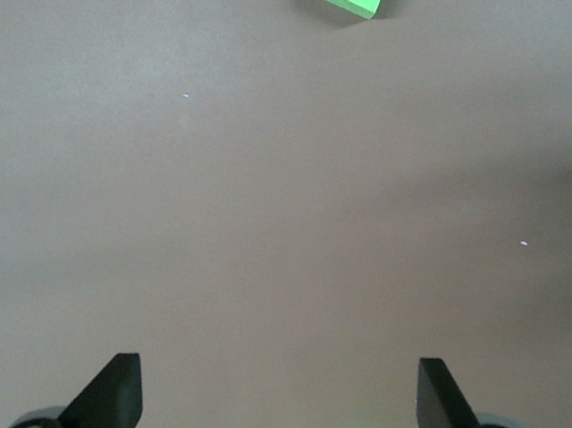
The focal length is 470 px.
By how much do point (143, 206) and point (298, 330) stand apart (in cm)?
25.2

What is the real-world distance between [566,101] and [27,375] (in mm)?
780

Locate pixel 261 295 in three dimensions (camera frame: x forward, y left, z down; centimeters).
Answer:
(60.9, 3.0, 10.4)

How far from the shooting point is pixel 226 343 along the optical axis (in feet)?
2.083

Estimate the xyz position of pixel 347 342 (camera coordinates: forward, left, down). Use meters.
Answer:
(0.618, -0.082, 0.169)

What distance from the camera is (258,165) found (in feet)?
1.829

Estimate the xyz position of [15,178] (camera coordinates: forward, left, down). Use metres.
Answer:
(0.590, 0.332, -0.043)

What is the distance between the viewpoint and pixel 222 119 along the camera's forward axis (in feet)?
1.787

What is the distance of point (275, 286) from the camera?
1.979ft

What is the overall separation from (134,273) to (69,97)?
22.7cm

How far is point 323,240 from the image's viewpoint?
57.8cm

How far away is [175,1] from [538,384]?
2.154 feet

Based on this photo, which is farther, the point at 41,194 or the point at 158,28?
the point at 41,194

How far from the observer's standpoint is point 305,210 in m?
0.569

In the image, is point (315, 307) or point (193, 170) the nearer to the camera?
point (193, 170)

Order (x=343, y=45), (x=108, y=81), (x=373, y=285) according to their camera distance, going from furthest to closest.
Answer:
(x=373, y=285) > (x=108, y=81) > (x=343, y=45)

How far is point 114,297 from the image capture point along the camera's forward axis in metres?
0.628

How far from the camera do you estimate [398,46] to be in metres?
0.503

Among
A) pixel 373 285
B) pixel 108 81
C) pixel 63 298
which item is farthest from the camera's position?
pixel 63 298

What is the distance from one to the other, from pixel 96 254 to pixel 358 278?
33.4cm

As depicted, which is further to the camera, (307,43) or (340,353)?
(340,353)

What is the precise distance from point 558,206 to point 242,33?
1.366ft

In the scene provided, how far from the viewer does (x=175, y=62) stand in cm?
53.1
